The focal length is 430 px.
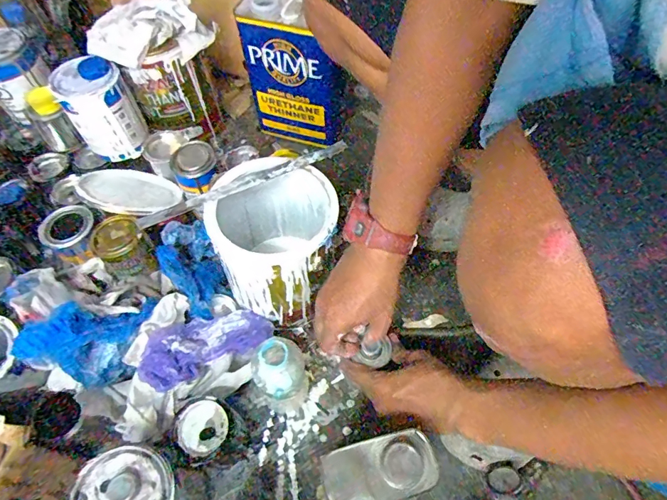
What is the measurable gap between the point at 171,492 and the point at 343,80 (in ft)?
2.049

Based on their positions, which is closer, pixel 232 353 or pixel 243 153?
pixel 232 353

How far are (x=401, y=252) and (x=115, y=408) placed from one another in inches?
16.86

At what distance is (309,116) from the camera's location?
784 mm

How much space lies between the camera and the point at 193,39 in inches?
27.22

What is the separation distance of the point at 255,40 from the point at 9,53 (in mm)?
393

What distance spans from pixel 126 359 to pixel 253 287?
0.213 m

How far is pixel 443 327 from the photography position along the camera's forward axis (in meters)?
0.657

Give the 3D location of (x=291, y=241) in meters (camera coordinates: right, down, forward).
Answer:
(-0.073, -0.016, 0.746)

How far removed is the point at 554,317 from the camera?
7.36 inches

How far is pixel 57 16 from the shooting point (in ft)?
2.681

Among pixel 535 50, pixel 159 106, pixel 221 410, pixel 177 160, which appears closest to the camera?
pixel 535 50

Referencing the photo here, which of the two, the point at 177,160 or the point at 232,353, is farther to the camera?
the point at 177,160

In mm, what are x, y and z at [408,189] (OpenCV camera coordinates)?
(70, -56, 400)

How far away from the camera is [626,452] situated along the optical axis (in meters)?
0.290

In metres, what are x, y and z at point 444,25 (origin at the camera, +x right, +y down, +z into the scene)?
(0.081, -0.165, 0.314)

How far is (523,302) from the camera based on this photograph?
193 millimetres

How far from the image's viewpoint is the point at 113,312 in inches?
21.52

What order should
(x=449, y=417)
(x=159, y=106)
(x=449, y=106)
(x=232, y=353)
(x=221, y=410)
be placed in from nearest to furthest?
(x=449, y=106)
(x=449, y=417)
(x=221, y=410)
(x=232, y=353)
(x=159, y=106)

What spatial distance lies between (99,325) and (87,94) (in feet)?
1.154

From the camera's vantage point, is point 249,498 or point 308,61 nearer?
point 249,498

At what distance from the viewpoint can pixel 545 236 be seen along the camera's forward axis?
17.9 centimetres

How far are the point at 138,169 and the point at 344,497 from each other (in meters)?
0.633
